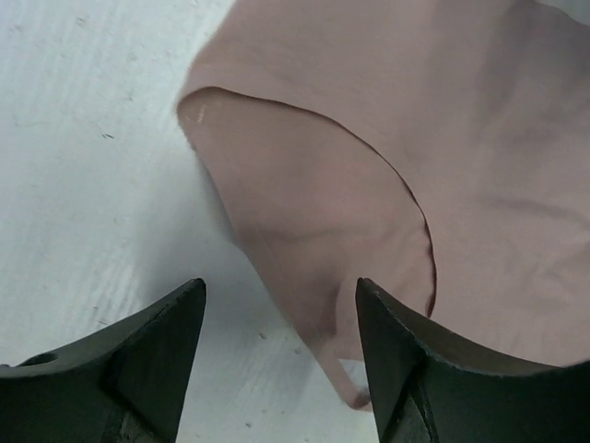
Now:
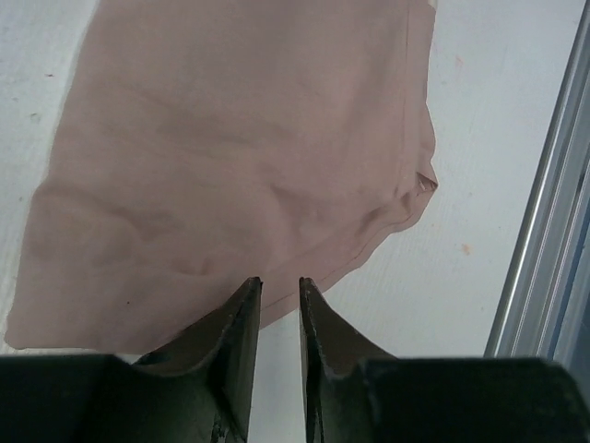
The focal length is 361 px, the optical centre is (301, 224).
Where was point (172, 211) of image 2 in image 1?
hidden
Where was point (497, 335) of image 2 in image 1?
out of view
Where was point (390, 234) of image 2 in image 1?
hidden
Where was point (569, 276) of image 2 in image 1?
out of view
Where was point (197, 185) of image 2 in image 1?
hidden
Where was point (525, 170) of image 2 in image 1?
out of view
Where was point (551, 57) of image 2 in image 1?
out of view
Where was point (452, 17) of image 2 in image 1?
out of view
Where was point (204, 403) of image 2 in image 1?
on the gripper
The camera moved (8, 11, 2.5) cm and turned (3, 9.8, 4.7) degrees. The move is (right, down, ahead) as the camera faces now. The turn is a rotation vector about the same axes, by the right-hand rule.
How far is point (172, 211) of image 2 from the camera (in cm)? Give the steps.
Match in image 1: hidden, so can't triangulate
Depth ≈ 16.0 cm
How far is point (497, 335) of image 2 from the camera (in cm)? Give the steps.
Match in image 1: out of view, so can't triangulate
Depth ≈ 25.2 cm
